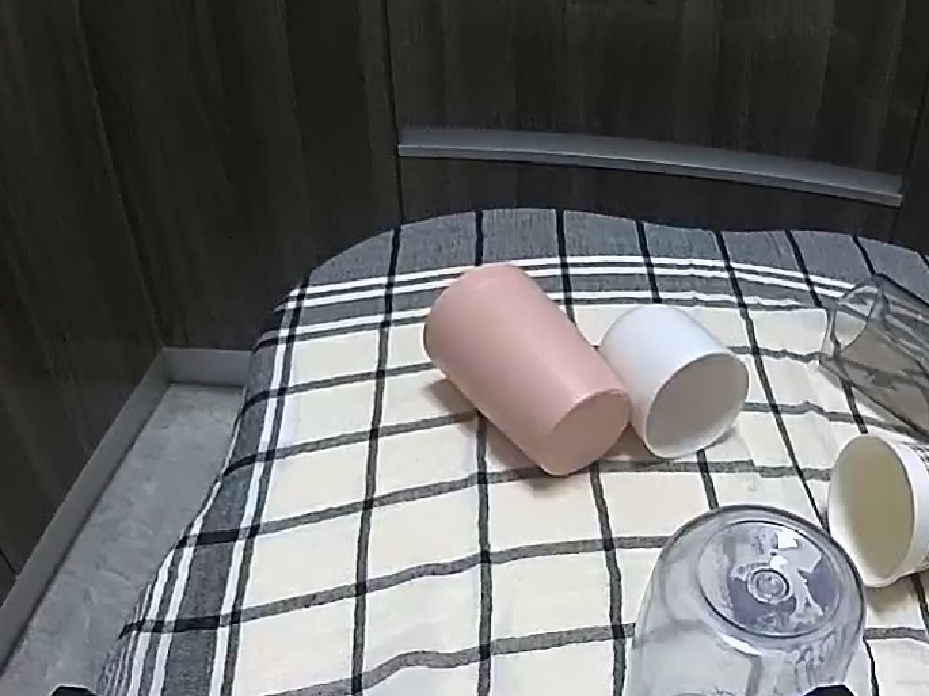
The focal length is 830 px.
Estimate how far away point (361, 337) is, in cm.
53.1
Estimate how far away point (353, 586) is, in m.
0.387
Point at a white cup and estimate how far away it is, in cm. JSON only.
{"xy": [681, 381], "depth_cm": 41.1}
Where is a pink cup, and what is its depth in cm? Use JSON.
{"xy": [516, 357], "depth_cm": 41.9}
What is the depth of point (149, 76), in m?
0.890
